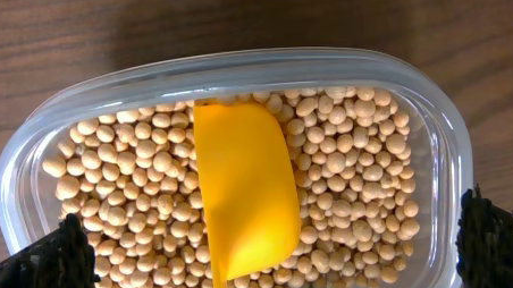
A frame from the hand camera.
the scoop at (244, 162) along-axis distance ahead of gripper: 1.5 in.
